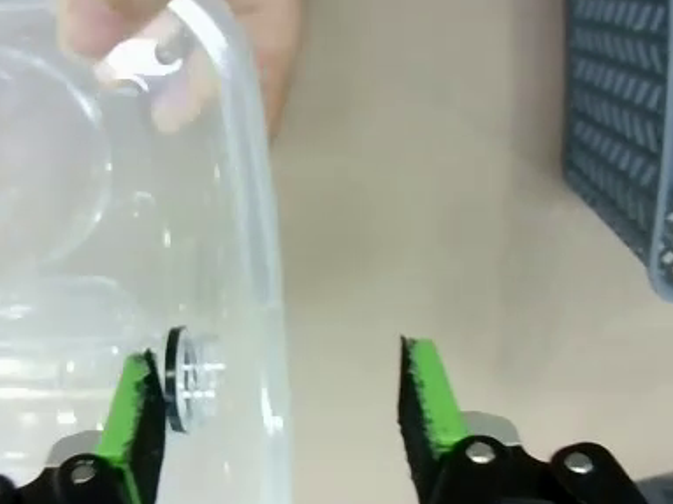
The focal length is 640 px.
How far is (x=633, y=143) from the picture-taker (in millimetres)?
280

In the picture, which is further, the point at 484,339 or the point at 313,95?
the point at 484,339

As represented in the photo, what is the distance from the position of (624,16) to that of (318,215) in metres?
0.20

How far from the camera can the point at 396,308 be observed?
0.40 m

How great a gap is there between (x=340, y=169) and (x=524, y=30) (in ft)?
0.44

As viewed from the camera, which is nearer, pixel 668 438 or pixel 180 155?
pixel 180 155

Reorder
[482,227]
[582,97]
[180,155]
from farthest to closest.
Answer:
[482,227]
[582,97]
[180,155]

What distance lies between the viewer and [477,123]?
35.7cm

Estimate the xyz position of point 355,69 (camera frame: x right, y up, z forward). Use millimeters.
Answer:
(12, 99, 337)

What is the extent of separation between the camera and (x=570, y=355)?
42.8 centimetres

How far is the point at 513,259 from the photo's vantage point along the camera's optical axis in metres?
0.39

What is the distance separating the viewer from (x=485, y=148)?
36.3 cm

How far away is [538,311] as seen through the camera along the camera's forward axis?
411 millimetres

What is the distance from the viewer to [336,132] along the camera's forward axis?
35.0 centimetres

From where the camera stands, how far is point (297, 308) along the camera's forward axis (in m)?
0.39

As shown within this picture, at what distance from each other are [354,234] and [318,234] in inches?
0.82

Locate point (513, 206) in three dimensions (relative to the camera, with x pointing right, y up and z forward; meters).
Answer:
(0.109, 0.027, 0.379)

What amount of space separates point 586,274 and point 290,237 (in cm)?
19.7

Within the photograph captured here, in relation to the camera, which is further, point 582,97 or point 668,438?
point 668,438

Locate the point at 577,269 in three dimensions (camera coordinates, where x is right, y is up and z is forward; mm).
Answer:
(159, -12, 402)

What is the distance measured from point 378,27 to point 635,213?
0.16 metres

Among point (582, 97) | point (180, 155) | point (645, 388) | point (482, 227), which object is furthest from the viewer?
point (645, 388)

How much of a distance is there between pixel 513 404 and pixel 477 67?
0.24 meters
